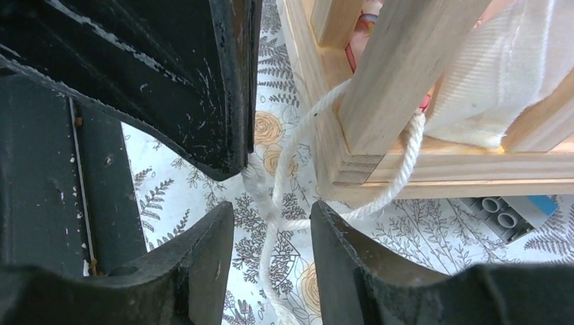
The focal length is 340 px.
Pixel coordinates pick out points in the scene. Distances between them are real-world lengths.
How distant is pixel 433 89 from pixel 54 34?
0.431ft

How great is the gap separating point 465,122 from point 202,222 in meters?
0.113

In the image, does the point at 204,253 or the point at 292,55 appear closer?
the point at 204,253

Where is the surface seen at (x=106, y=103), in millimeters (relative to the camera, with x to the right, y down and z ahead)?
(-50, -16, 91)

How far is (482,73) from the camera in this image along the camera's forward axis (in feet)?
0.389

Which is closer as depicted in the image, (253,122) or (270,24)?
(253,122)

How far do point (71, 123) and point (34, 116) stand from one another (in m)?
0.028

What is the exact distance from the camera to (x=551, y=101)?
141 millimetres

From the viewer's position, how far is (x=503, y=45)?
0.362ft

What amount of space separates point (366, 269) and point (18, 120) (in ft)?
0.984

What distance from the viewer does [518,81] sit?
113 mm

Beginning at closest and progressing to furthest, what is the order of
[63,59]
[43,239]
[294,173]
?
[63,59], [43,239], [294,173]

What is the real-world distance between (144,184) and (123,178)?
19 millimetres

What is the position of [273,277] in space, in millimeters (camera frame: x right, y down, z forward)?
(-9, 78, 230)

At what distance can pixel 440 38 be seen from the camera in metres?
0.099

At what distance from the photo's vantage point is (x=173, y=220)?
239 mm

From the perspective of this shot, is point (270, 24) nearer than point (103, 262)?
No

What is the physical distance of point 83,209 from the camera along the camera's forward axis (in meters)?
0.232

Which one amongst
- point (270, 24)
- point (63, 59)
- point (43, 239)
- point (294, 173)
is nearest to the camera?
point (63, 59)

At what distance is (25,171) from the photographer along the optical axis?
0.778ft

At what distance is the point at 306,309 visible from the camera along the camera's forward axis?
8.75 inches

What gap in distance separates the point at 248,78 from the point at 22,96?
0.276 meters

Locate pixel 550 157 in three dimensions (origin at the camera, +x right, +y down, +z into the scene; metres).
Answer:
(0.129, -0.002, 0.171)
